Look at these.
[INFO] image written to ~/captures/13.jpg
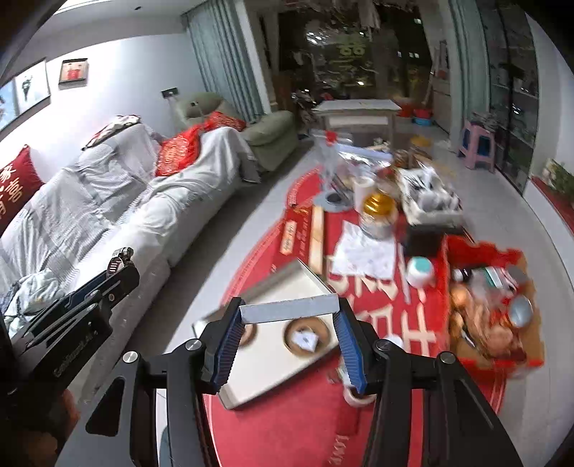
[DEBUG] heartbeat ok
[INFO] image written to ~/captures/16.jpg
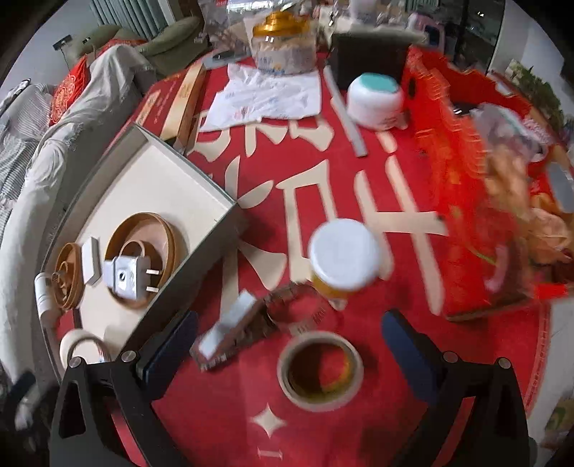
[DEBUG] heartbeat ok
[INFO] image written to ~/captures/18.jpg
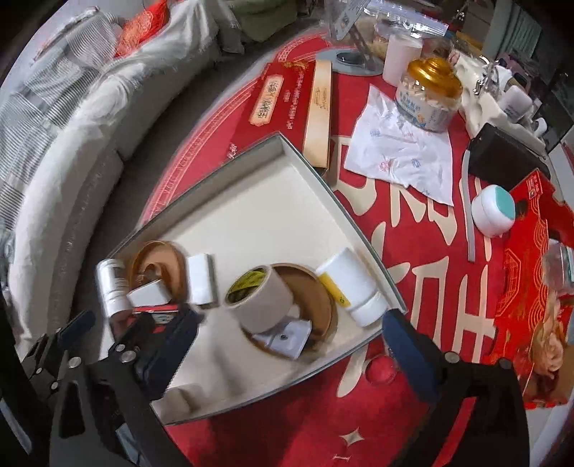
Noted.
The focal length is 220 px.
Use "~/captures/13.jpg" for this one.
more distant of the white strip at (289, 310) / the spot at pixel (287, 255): The spot at pixel (287, 255)
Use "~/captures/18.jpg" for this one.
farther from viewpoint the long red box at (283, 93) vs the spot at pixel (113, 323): The long red box at (283, 93)
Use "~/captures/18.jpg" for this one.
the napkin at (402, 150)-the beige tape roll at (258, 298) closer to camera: The beige tape roll
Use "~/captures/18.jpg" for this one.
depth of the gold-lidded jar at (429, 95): 21cm
